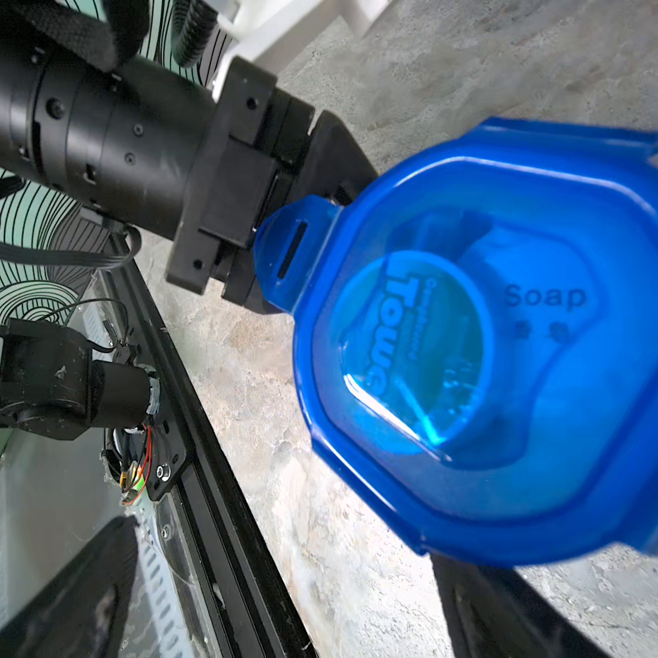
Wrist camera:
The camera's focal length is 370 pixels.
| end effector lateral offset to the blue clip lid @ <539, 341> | Right by 0.05 m. |
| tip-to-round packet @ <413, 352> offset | Right by 0.03 m, up by 0.04 m, forward by 0.01 m. |
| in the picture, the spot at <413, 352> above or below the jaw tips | Above. |
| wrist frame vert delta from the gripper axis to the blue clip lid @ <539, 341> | Up by 0.05 m. |
